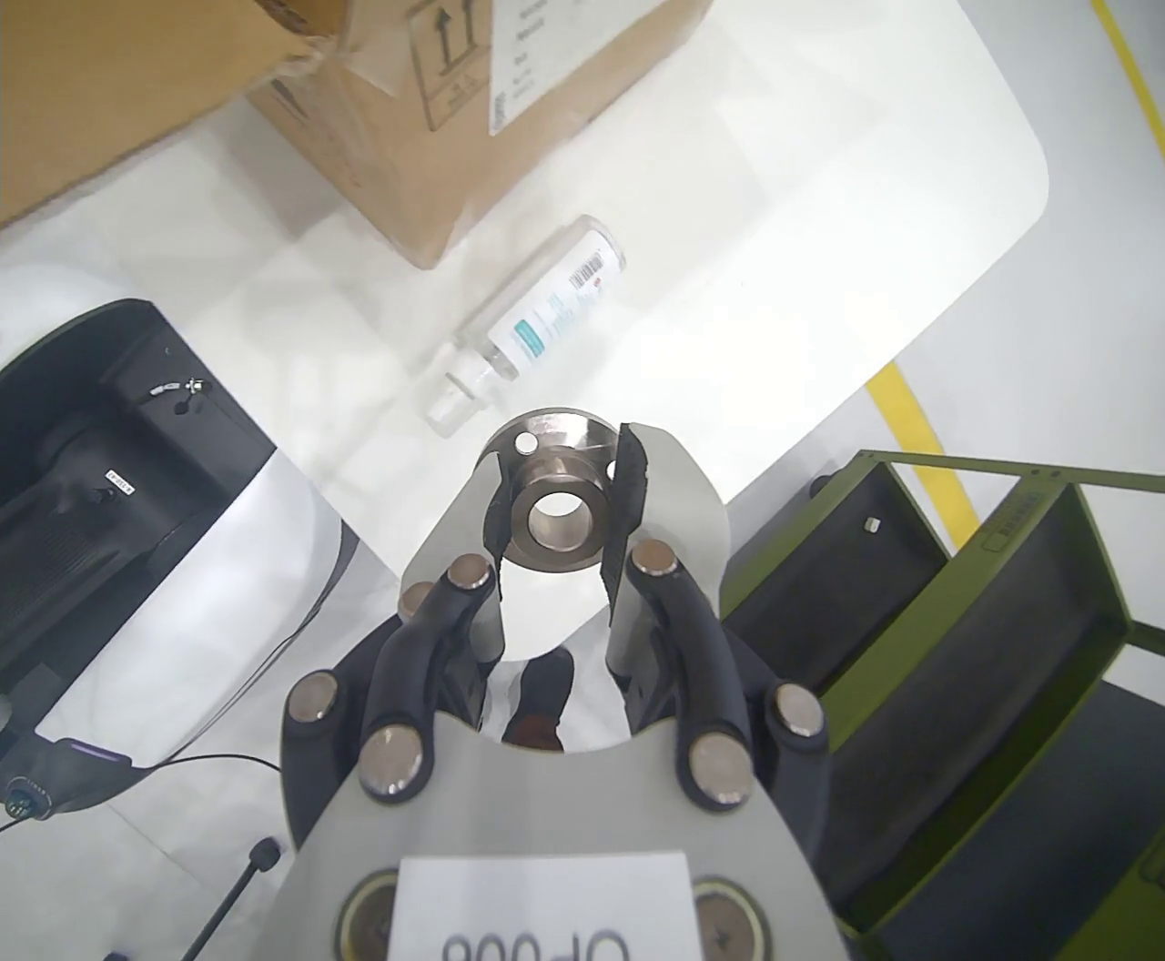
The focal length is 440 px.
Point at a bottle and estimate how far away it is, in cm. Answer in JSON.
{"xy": [552, 291], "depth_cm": 23.6}
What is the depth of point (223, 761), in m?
0.845
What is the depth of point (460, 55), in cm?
12.9
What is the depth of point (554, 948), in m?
0.041
